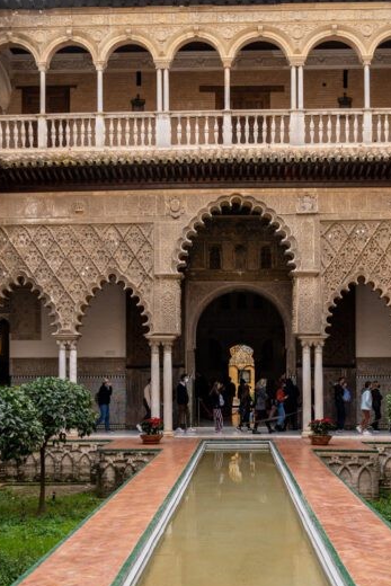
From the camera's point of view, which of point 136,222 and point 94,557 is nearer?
point 94,557

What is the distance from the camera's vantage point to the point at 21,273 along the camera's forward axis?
624 inches

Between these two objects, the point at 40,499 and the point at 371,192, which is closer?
the point at 40,499

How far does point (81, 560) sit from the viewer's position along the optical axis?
5.80m

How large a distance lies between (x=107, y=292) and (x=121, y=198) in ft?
9.90

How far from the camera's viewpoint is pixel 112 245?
15716 millimetres

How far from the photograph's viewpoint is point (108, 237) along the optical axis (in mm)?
15734

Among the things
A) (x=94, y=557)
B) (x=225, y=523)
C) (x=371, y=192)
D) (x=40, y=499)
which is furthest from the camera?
(x=371, y=192)

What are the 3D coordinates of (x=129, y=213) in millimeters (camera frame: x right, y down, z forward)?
(-1332, -1580, 15734)

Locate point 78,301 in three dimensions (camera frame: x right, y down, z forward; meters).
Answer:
(-2.37, 0.19, 15.69)

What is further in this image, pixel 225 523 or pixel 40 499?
pixel 40 499

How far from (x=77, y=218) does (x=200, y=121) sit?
3307mm

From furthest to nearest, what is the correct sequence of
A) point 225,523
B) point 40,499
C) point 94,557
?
point 40,499, point 225,523, point 94,557

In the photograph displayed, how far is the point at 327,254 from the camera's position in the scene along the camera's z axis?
50.8 feet

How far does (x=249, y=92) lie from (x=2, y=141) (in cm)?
569

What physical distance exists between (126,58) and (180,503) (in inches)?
472

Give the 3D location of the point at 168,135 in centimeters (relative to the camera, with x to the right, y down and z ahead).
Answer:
(-53, -313, 1582)

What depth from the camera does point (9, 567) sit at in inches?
269

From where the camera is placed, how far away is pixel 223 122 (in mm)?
15787

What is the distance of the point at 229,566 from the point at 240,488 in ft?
12.2

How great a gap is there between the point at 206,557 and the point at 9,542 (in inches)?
110

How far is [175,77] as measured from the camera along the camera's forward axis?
1814cm

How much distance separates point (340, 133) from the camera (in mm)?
16171
